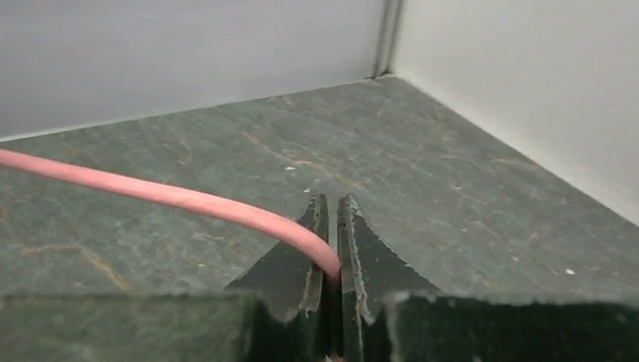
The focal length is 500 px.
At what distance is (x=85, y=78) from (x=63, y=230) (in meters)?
0.287

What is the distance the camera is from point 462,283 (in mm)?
471

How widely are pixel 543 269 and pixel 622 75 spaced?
10.61 inches

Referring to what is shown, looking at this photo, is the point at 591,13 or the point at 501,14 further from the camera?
the point at 501,14

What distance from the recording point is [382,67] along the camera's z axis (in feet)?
3.039

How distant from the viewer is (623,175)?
1.976ft

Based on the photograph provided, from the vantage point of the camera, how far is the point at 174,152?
1.983ft

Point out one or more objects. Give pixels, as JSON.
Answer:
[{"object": "long thin pink cable", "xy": [84, 177]}]

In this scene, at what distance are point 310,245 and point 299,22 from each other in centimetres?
75.4

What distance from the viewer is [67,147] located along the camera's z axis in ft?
1.940

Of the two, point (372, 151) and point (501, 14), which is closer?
point (372, 151)

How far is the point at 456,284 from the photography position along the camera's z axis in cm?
46.9

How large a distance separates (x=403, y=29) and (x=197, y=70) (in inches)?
14.68

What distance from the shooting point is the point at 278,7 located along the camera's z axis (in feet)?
2.516

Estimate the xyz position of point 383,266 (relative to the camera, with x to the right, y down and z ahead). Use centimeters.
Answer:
(1.2, 1.5, 9.1)

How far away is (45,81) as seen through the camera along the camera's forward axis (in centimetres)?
65.6

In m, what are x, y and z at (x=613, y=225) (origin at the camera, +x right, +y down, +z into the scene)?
(0.344, 0.052, 0.568)

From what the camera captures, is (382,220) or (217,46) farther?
(217,46)
